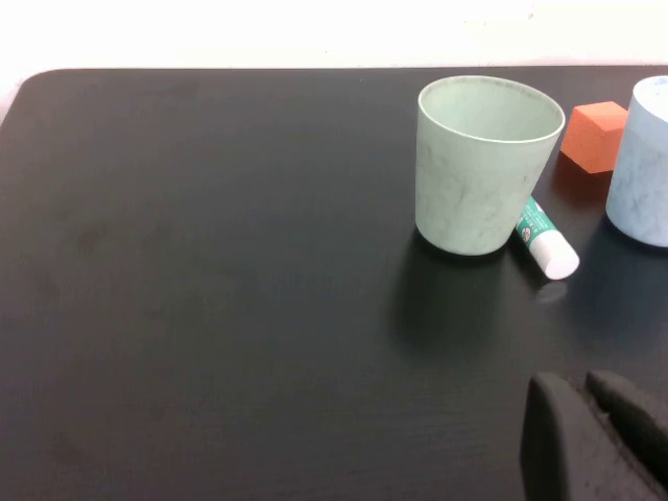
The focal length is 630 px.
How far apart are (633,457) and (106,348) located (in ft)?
0.897

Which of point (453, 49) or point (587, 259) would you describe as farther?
point (453, 49)

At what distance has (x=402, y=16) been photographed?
1.940ft

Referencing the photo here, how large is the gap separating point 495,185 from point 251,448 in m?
0.184

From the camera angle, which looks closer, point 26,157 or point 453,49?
point 26,157

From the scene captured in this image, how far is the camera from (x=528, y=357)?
1.057 feet

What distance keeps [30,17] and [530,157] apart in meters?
0.442

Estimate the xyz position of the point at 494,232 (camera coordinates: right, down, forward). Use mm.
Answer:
(92, -15, 371)

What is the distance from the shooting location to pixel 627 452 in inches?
3.37

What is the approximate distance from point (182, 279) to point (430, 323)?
139 mm

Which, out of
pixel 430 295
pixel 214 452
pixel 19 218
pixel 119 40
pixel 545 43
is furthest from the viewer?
pixel 545 43

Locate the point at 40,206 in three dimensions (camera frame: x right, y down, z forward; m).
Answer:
(-0.185, -0.032, 0.401)

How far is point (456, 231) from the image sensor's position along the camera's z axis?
14.63 inches

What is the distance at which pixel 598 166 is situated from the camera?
0.470 meters

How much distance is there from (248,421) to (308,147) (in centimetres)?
25.3

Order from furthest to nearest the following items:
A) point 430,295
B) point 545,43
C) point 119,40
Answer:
point 545,43 > point 119,40 > point 430,295

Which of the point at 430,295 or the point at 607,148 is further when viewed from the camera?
the point at 607,148

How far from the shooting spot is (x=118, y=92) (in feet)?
1.761

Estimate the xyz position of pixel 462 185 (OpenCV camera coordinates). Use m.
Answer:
(0.069, -0.039, 0.345)

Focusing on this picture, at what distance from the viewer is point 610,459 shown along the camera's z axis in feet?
0.272

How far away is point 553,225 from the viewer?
1.255 ft

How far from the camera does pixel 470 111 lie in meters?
0.385

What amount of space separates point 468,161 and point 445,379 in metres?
0.113
